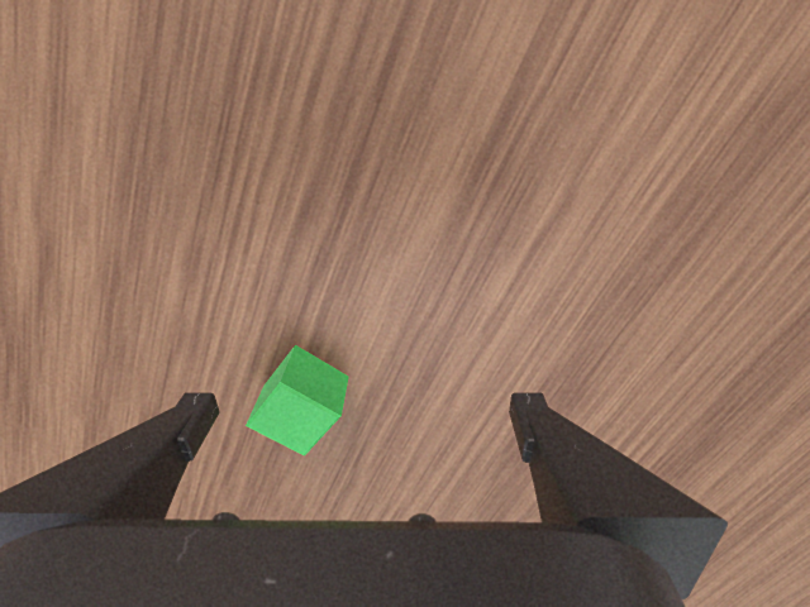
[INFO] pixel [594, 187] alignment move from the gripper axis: 4 in to the right, then 2 in up.
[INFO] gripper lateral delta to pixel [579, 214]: 3 in to the right.
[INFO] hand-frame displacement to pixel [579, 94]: 3 in to the right, then 3 in up, then 3 in forward.
